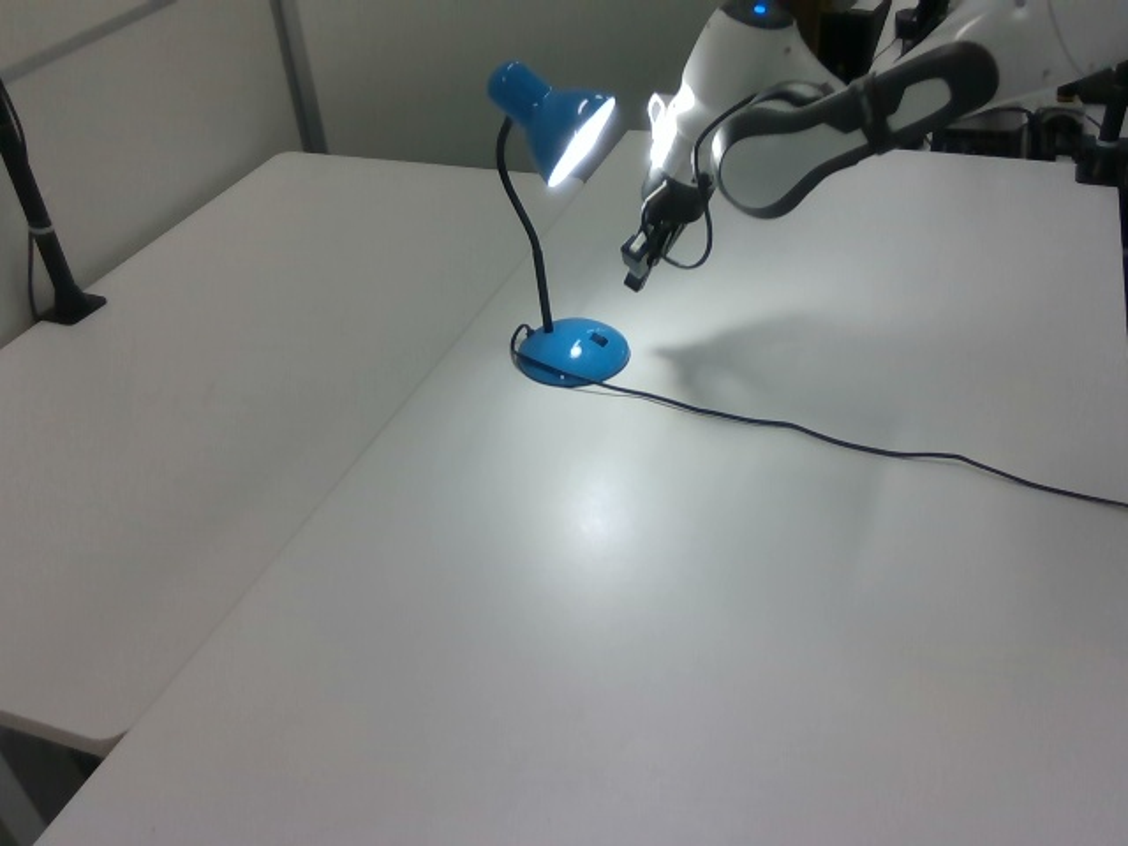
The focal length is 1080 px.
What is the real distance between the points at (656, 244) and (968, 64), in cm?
41.4
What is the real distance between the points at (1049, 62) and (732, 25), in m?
0.282
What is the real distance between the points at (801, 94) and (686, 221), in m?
0.204
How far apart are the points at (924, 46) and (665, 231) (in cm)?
36.8
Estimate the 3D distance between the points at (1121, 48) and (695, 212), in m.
0.438
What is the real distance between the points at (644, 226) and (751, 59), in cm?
22.8
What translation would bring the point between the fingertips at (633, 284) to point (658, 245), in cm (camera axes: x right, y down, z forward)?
2.3, -3.4, -7.3
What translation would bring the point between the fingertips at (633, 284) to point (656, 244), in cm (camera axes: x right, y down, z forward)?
2.1, -3.5, -7.6
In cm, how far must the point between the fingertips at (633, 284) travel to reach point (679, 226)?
10.3
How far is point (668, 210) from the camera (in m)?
1.149
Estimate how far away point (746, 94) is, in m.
1.034
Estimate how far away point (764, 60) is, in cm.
101.0
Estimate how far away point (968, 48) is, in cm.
86.0
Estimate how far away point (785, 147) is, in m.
0.947
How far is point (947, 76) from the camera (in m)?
0.870
